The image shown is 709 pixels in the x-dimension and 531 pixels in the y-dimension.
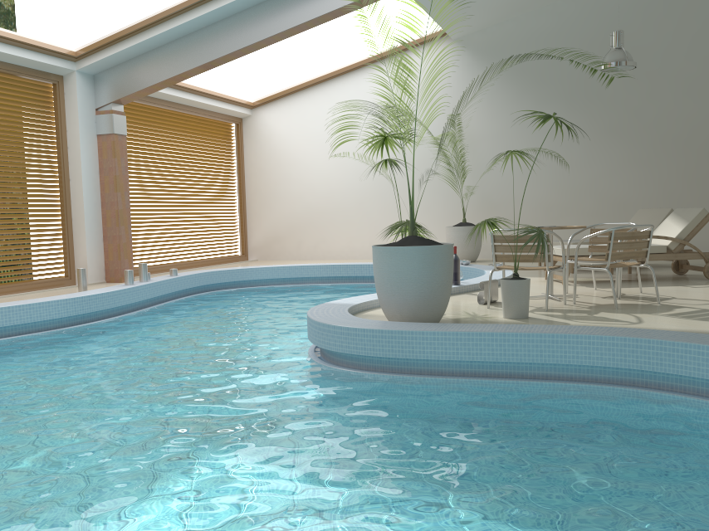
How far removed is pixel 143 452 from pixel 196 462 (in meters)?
0.35

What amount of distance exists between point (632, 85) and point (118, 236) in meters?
9.04

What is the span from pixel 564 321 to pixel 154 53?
729cm

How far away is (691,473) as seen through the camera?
3.16 metres

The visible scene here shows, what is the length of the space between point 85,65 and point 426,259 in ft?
23.0

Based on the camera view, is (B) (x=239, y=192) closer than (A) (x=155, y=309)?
No

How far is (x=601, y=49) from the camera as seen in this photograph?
13101mm

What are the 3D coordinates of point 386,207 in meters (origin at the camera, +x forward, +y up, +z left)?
(14.64, 1.16, -0.63)

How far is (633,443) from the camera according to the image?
3.59 m

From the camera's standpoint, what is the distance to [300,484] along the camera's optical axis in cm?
316

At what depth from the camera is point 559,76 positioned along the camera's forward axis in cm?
1337

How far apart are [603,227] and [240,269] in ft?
21.4

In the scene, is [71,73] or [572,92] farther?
[572,92]

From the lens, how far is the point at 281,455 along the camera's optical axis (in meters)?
3.55

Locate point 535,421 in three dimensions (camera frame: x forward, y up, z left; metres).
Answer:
(4.00, -0.85, -0.99)

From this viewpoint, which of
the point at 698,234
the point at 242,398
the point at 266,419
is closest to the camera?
the point at 266,419

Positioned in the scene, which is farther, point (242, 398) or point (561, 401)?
point (242, 398)

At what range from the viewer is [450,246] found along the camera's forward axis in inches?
228

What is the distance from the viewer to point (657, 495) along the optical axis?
9.60ft

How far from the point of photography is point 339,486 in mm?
3124

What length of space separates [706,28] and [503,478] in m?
11.8

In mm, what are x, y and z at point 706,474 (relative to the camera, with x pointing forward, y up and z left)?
(3136, -895, -1505)

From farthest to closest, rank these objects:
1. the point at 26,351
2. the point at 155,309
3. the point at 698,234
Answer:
the point at 698,234, the point at 155,309, the point at 26,351
